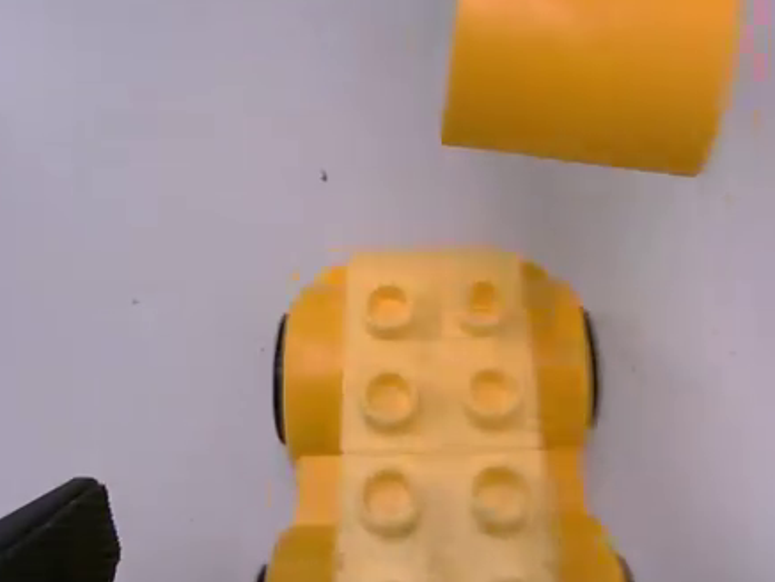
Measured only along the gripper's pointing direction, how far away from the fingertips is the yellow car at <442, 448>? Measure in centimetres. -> 1.3
